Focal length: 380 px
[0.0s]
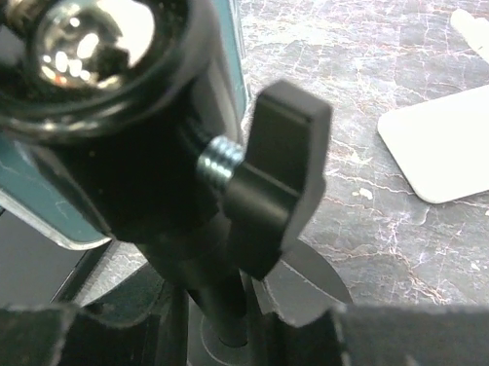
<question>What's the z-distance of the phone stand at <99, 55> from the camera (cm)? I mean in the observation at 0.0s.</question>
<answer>5.6 cm</answer>
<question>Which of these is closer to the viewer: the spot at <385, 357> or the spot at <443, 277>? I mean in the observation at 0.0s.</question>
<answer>the spot at <385, 357></answer>
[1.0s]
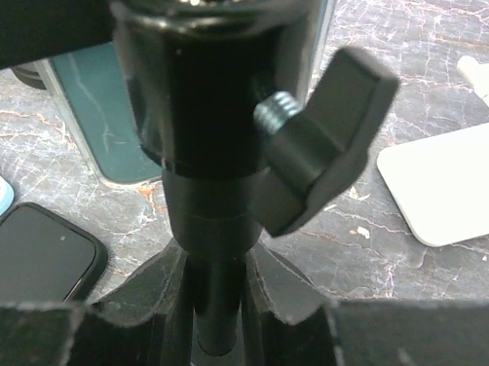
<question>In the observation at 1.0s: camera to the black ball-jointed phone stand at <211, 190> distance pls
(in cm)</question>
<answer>7.2 cm</answer>
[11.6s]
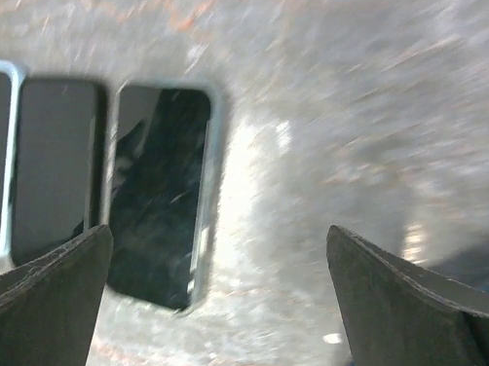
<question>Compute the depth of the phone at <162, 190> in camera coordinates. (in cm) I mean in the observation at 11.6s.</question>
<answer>24.1 cm</answer>
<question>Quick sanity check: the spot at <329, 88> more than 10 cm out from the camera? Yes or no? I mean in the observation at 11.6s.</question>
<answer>yes</answer>
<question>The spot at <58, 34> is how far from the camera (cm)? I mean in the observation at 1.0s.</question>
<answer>6.7 cm</answer>
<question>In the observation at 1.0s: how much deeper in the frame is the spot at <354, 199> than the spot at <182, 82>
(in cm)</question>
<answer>17.5 cm</answer>
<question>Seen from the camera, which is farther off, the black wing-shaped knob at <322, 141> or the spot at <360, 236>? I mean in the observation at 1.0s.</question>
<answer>the spot at <360, 236></answer>
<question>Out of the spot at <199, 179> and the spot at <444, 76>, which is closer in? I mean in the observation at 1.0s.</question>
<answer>the spot at <199, 179></answer>
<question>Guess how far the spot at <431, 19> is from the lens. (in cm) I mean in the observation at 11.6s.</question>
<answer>20.4 cm</answer>
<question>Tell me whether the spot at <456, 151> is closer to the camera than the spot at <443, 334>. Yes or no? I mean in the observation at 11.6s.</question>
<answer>no</answer>
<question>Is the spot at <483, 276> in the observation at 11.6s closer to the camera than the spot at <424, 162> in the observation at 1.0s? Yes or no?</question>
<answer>yes</answer>
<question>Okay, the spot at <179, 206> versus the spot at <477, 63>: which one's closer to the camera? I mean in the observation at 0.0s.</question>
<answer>the spot at <179, 206></answer>
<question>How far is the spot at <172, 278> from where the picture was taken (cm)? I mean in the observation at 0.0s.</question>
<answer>8.8 cm</answer>
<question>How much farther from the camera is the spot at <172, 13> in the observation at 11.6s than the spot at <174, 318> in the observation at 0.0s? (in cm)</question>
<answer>16.3 cm</answer>
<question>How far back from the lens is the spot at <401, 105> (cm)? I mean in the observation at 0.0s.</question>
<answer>25.5 cm</answer>
